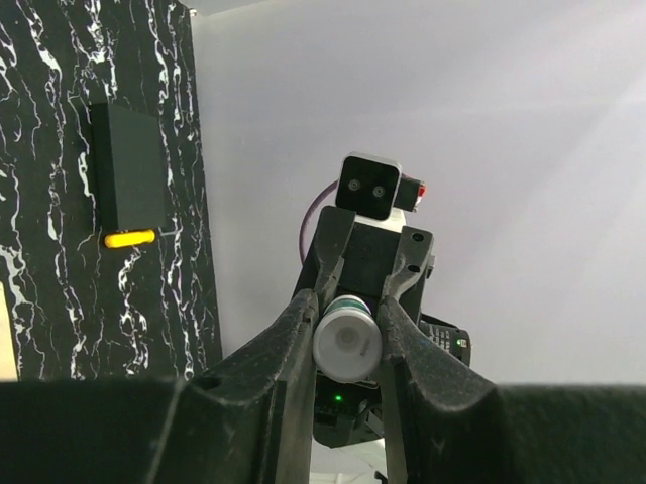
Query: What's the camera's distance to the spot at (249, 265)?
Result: 87.4 cm
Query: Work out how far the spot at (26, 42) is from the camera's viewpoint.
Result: 48.1 cm
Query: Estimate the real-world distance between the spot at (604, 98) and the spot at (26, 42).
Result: 77.8 cm
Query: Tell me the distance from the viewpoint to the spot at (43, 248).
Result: 49.1 cm
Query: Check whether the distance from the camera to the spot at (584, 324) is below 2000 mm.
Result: yep
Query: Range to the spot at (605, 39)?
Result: 65.2 cm
